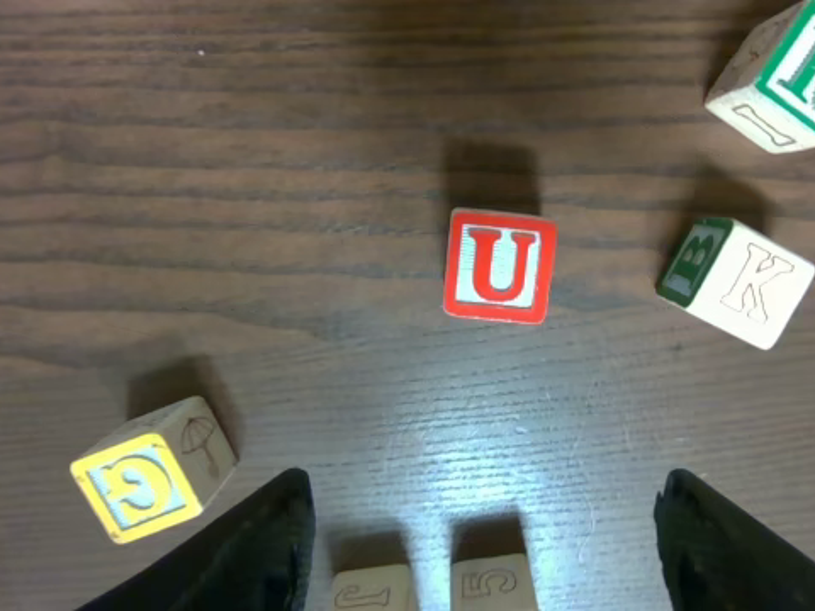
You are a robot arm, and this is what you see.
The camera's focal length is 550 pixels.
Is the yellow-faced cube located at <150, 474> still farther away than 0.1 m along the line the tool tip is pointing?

no

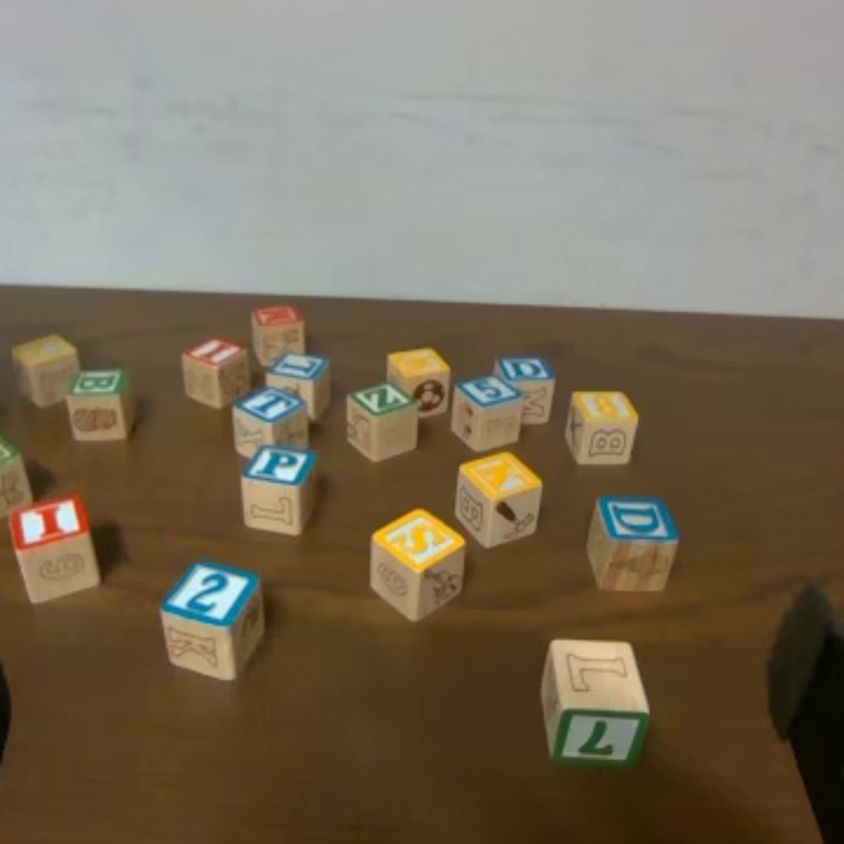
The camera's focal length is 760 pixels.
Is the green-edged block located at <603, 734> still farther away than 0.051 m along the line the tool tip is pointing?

yes

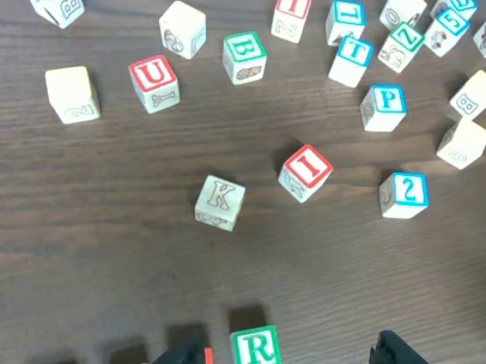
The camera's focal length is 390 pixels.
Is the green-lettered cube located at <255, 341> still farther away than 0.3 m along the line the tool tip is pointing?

no

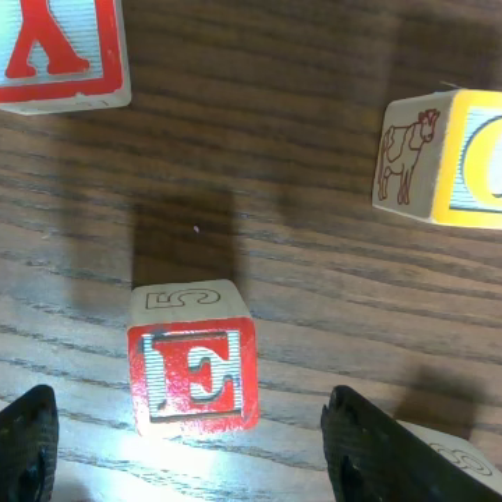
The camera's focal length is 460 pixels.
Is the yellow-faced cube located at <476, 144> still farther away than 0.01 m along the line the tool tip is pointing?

yes

